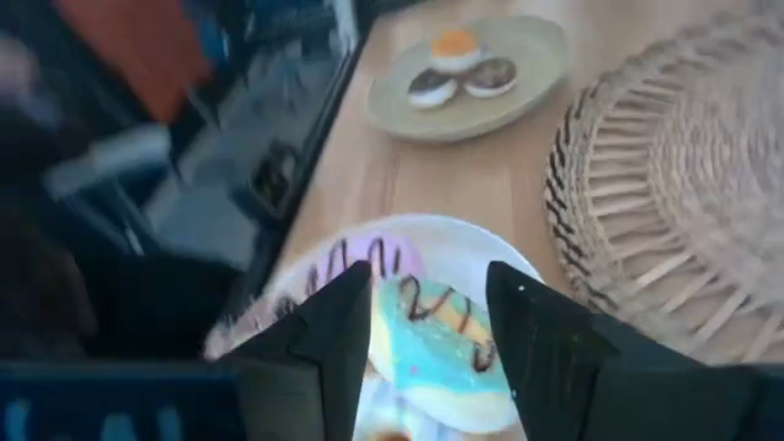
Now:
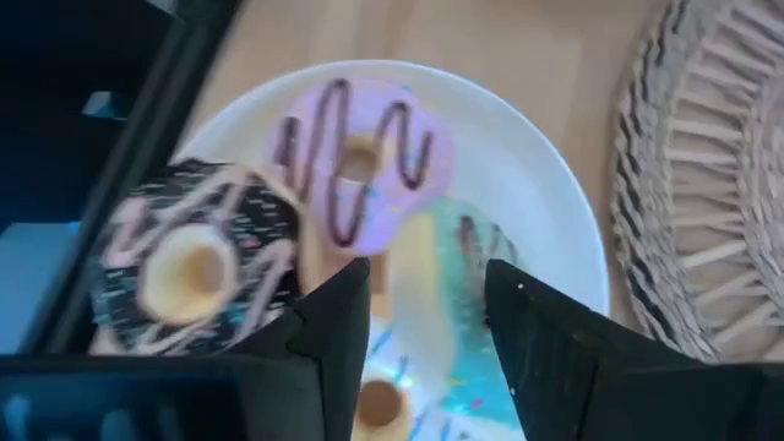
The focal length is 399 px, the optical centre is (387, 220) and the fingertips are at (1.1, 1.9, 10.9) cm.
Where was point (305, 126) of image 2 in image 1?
[322, 273]
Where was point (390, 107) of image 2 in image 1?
[371, 243]
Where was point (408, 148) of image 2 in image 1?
[385, 262]
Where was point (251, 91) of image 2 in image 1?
[297, 262]
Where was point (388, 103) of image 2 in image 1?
[371, 241]
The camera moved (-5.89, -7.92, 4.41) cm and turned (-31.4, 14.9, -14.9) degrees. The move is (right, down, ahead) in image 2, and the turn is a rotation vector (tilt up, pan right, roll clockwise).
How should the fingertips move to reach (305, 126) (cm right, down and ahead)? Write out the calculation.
Match in image 1: (322, 273)
Lens distortion: small
Without the rotation = (322, 273) rotated by (31.4, -14.9, 14.9) degrees = (212, 0)
Disparity in y = 0 - 126 = -126 px
Pixels from centre = 0 - 220 = -220 px
Depth = (focal length * move down - pixels from centre * move ahead) / disparity = (399 * (-7.92) - (-220) * 4.41) / (-126) = (-3160.08 - (-970.2)) / (-126) = -2189.88 / (-126) = 17.4 cm
Right of the camera = (x - centre x) * depth / focal length = (305 - 387) * 17.4 / 399 = -3.6 cm
Down from the camera = (y - centre y) * depth / focal length = (126 - 220) * 17.4 / 399 = -4.1 cm
Offset = (right, down, depth) - fingertips = (-3.6, -4.1, 17.4) - (1.1, 1.9, 10.9) = (-4.7, -6.0, 6.5) cm
Between the fingers? no
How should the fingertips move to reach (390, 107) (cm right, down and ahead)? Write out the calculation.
Match in image 1: (371, 243)
Lens distortion: small
Without the rotation = (371, 243) rotated by (31.4, -14.9, 14.9) degrees = (278, -19)
Disparity in y = -19 - 107 = -126 px
Pixels from centre = -19 - 220 = -239 px
Depth = (focal length * move down - pixels from centre * move ahead) / disparity = (399 * (-7.92) - (-239) * 4.41) / (-126) = (-3160.08 - (-1053.99)) / (-126) = -2106.09 / (-126) = 16.7 cm
Right of the camera = (x - centre x) * depth / focal length = (390 - 387) * 16.7 / 399 = 0.1 cm
Down from the camera = (y - centre y) * depth / focal length = (107 - 220) * 16.7 / 399 = -4.7 cm
Offset = (right, down, depth) - fingertips = (0.1, -4.7, 16.7) - (1.1, 1.9, 10.9) = (-1.0, -6.6, 5.8) cm
Between the fingers? no
